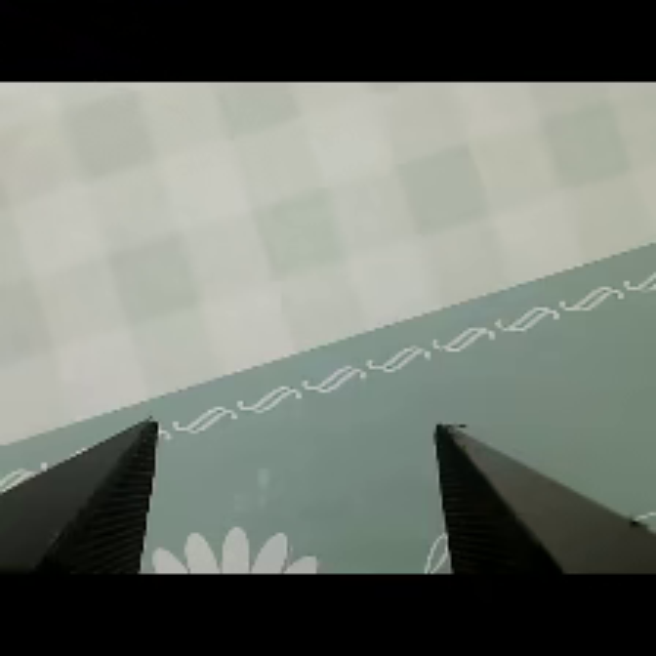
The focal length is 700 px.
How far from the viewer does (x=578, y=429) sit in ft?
1.21

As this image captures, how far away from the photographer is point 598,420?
1.206ft

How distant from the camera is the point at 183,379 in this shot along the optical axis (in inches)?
14.36

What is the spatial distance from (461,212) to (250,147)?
115mm

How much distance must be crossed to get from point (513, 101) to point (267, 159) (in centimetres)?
13.3

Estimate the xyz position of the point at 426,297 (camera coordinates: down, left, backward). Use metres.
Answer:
(-0.022, -0.063, -0.368)

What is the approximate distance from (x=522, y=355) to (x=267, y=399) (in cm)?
13.5

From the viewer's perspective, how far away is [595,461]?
36.7cm

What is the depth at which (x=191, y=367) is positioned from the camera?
0.36m

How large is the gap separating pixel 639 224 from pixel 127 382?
0.28 metres

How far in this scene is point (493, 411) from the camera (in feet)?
1.21

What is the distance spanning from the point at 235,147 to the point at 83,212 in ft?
0.28

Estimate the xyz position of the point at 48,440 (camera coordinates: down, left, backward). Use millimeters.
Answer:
(53, 133, -363)

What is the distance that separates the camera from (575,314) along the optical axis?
1.211 ft

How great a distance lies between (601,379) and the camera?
368 millimetres

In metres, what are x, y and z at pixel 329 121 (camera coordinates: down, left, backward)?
(-0.114, -0.012, -0.368)

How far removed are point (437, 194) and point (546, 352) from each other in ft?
0.33

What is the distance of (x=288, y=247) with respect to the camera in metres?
0.37
